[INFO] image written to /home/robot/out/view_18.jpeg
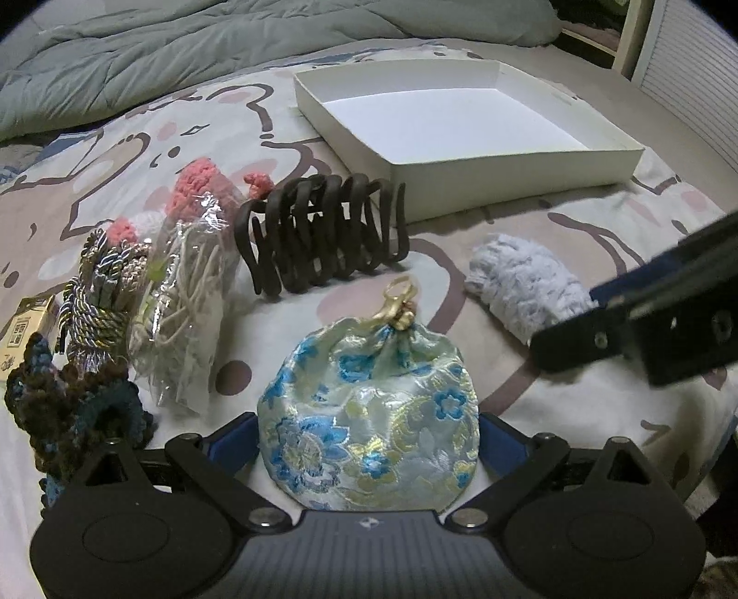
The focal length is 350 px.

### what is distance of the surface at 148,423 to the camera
Close to 148 millimetres.

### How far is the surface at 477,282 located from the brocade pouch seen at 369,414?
That's roughly 100 millimetres.

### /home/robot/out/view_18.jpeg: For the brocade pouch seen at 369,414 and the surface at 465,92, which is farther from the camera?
The surface at 465,92 is further away.

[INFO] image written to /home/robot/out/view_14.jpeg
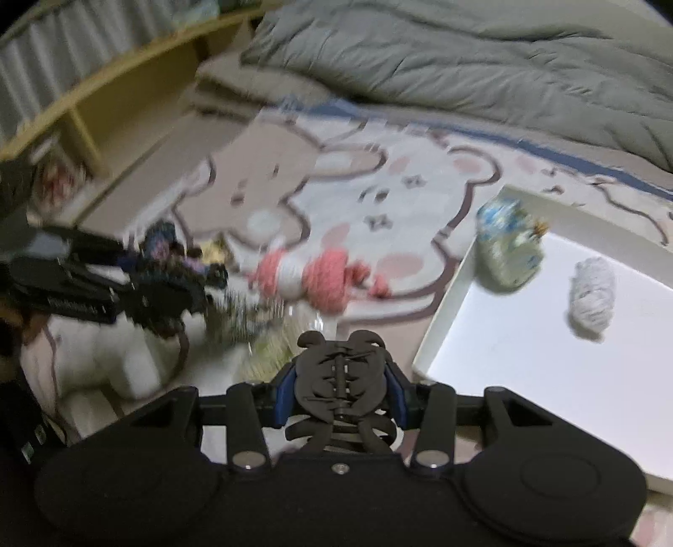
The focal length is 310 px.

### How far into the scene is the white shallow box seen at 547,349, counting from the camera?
Depth: 241 millimetres.

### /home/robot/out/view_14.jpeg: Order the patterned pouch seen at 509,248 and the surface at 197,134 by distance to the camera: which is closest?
The patterned pouch seen at 509,248, I think.

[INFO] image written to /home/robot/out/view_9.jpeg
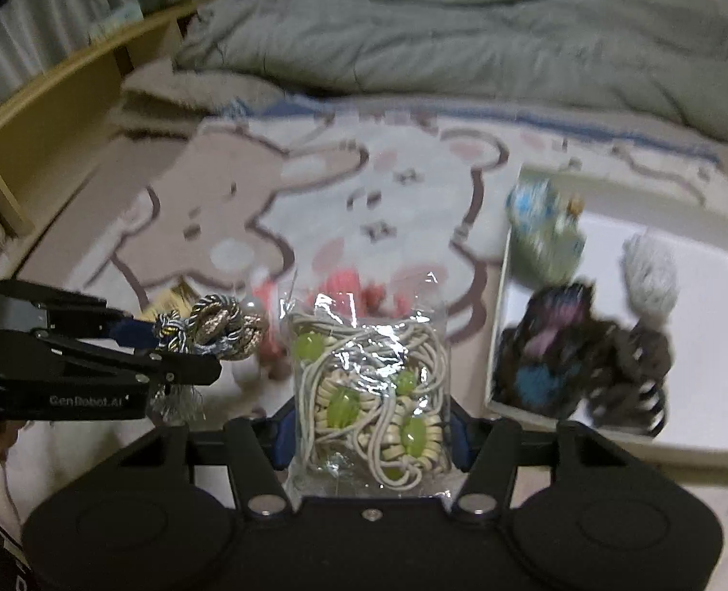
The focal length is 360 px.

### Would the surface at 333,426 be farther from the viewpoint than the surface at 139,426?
no

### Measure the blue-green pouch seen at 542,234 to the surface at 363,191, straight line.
~215 millimetres

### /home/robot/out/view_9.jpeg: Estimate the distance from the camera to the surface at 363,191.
Approximately 400 millimetres.

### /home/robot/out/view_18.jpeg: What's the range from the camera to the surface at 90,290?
I'd say 139 millimetres.

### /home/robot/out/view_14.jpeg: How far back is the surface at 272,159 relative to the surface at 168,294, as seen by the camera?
340 millimetres more distance.

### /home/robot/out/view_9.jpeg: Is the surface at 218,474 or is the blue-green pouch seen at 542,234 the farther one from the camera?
The blue-green pouch seen at 542,234, it's more distant.

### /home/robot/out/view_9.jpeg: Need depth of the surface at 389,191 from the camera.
It's about 393 millimetres away.

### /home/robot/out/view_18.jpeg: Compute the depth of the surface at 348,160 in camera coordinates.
242 millimetres or so.

